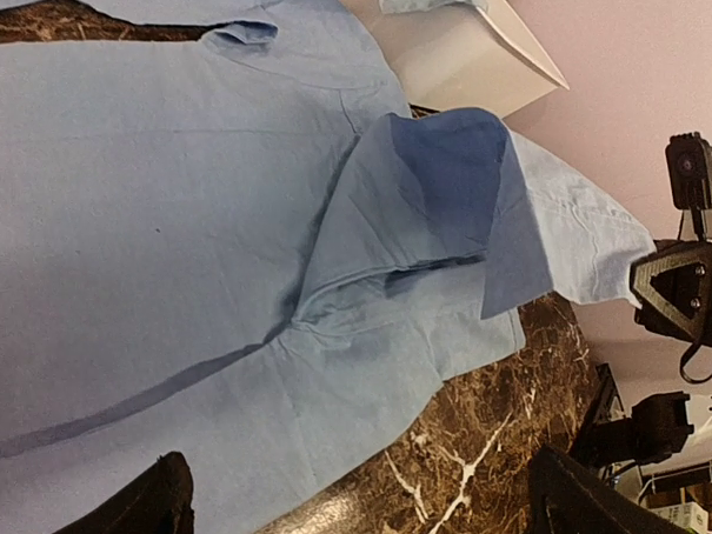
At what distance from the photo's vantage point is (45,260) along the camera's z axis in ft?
0.557

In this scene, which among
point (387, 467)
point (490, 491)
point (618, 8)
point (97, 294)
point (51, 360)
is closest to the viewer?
point (51, 360)

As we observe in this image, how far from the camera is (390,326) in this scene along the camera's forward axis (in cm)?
27.3

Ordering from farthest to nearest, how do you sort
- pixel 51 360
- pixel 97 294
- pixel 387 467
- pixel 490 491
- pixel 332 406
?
1. pixel 490 491
2. pixel 387 467
3. pixel 332 406
4. pixel 97 294
5. pixel 51 360

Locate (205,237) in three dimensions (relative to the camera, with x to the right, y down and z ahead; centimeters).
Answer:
(-9.5, -1.9, 24.1)

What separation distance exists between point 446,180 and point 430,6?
18.1 cm

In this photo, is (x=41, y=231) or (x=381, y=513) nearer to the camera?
(x=41, y=231)

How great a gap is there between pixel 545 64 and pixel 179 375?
0.693m

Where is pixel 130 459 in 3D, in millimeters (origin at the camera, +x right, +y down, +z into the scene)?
(-109, 94, 160)

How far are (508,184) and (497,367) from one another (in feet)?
0.840

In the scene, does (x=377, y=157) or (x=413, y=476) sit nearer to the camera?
(x=413, y=476)

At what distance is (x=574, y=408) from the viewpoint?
49.3 cm

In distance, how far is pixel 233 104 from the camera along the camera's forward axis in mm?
296

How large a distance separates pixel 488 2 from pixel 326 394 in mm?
717

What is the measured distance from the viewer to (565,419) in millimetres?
463

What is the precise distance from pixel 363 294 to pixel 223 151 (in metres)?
0.146

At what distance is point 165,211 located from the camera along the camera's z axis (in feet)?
0.762

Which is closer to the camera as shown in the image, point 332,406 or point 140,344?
point 140,344

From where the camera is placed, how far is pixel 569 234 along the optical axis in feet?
0.632

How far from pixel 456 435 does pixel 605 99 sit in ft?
2.009

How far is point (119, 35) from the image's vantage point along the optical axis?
25.4 cm

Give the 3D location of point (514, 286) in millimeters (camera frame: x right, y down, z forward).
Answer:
(80, 10, 192)

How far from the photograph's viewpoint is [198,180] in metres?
0.255
